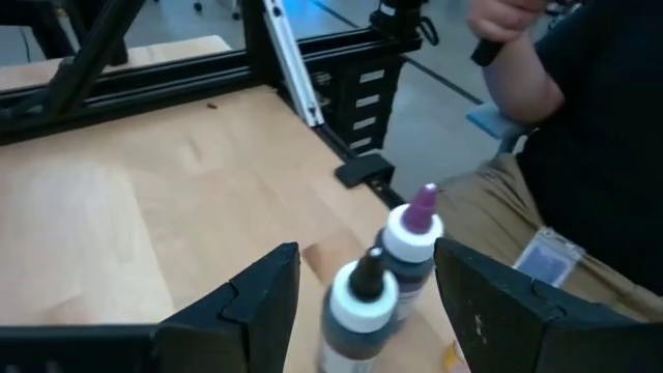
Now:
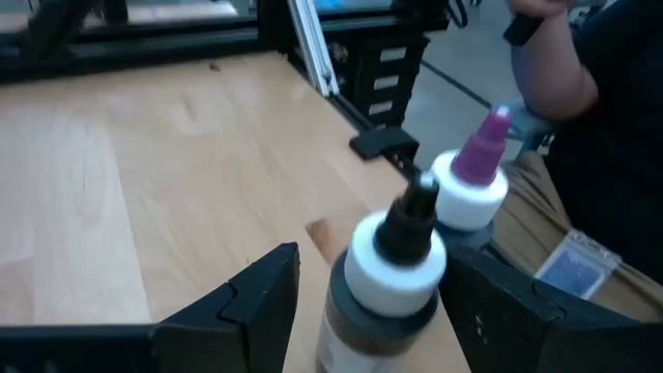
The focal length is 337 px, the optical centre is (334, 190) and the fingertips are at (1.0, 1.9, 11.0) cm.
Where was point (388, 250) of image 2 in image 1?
[356, 291]
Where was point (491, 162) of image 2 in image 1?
[427, 217]
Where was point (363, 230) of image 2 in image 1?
[341, 275]
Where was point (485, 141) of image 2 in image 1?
[421, 206]
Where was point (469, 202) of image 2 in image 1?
[414, 246]
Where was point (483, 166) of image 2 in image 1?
[421, 221]
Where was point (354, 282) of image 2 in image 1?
[336, 311]
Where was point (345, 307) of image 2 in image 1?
[331, 327]
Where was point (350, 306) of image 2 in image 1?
[335, 325]
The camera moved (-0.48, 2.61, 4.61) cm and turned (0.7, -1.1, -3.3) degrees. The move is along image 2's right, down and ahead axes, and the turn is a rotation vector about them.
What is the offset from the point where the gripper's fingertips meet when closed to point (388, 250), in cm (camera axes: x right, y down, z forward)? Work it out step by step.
In image 1: (356, 291)
Lens distortion: small
Without the rotation = (356, 291) rotated by (-0.7, 1.1, 3.3) degrees = (357, 297)
Disparity in y = 297 − 250 = 47 px
Pixels from centre = 297 − 190 = 107 px
Depth = (focal length × move down − pixels from centre × move ahead) / disparity = (337 × 2.61 − 107 × 4.61) / 47 = (879.57 − 493.27) / 47 = 386.3 / 47 = 8.2 cm
Right of the camera = (x − centre x) × depth / focal length = (388 − 334) × 8.2 / 337 = 1.3 cm
Down from the camera = (y − centre y) × depth / focal length = (250 − 190) × 8.2 / 337 = 1.5 cm
Offset = (right, down, depth) − fingertips = (1.3, 1.5, 8.2) − (1.0, 1.9, 11.0) = (0.3, -0.4, -2.8) cm
Between the fingers? maybe
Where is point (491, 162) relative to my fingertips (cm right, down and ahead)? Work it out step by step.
In image 1: (427, 217)
Lens distortion: small
Without the rotation = (427, 217) rotated by (-0.7, 1.1, 3.3) degrees = (432, 227)
Disparity in y = 227 − 162 = 65 px
Pixels from centre = 227 − 190 = 37 px
Depth = (focal length × move down − pixels from centre × move ahead) / disparity = (337 × 2.61 − 37 × 4.61) / 65 = (879.57 − 170.57) / 65 = 709 / 65 = 10.9 cm
Right of the camera = (x − centre x) × depth / focal length = (491 − 334) × 10.9 / 337 = 5.1 cm
Down from the camera = (y − centre y) × depth / focal length = (162 − 190) × 10.9 / 337 = -0.9 cm
Offset = (right, down, depth) − fingertips = (5.1, -0.9, 10.9) − (1.0, 1.9, 11.0) = (4.1, -2.8, -0.1) cm
Between the fingers? no
